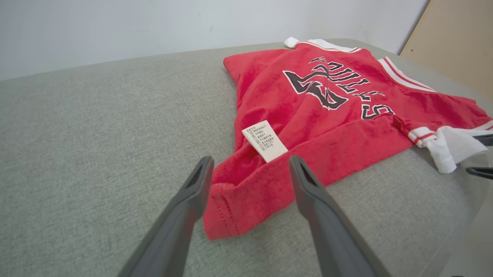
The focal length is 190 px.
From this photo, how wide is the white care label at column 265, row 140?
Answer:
3.1 cm.
